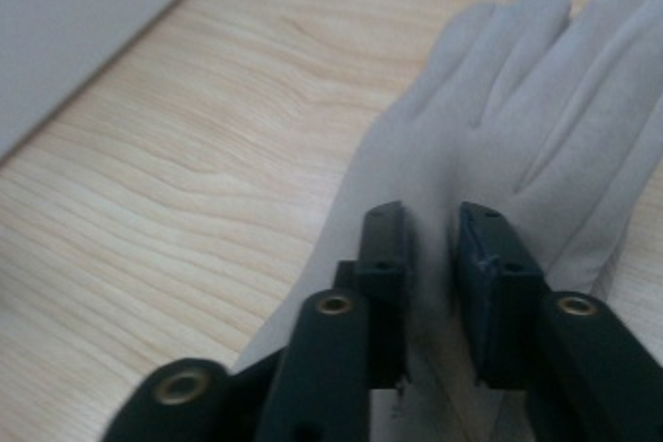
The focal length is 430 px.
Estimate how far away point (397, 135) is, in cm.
11.5
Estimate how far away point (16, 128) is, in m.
0.197
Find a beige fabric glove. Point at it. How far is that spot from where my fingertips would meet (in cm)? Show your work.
Where the fingertips would meet: pixel (422, 245), depth ≈ 11.2 cm
Beige fabric glove: pixel (529, 128), depth ≈ 10.1 cm
Ahead = object depth − fingertip depth = 10.1 − 11.2 = -1.1 cm
Right of the fingertips ≈ 2.5 cm
Down from the fingertips ≈ -2.9 cm
Total distance = √(ahead² + right² + down²) = √((-1.1)² + 2.5² + (-2.9)²) = 4.0 cm
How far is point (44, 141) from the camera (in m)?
0.202
